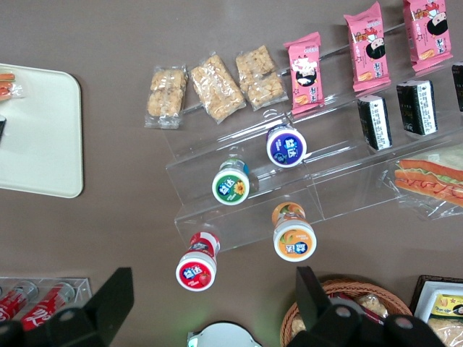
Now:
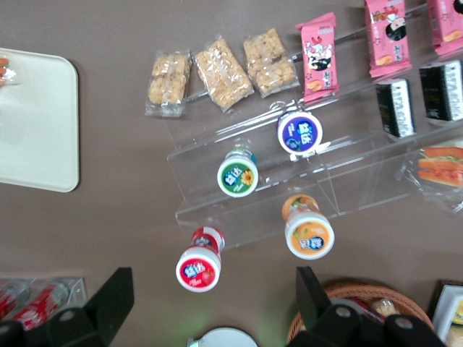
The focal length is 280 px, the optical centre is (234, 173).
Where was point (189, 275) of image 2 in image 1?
[187, 277]
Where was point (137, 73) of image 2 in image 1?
[137, 86]
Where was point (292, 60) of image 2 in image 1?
[281, 75]
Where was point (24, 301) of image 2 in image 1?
[33, 300]
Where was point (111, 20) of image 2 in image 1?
[111, 37]
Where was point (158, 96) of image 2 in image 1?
[156, 109]
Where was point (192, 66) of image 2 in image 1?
[188, 80]
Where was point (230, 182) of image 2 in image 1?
[224, 192]
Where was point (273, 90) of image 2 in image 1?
[263, 103]
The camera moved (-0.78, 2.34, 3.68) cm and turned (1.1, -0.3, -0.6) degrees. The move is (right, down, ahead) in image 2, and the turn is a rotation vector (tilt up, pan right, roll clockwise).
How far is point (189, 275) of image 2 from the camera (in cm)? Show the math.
In image 1: (187, 277)
Lens distortion: small
Corrected for the turn = (187, 277) rotated by (-1.1, 0.3, 0.6) degrees = (187, 283)
Shift in y = 283 − 275 = 8 px, too small to triangulate
Depth ≈ 34.6 cm
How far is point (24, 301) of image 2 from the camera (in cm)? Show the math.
In image 1: (33, 300)
Lens distortion: small
Corrected for the turn = (33, 300) rotated by (-1.1, 0.3, 0.6) degrees = (32, 304)
Shift in x = 32 − 24 = 8 px, too small to triangulate
Depth ≈ 63.1 cm
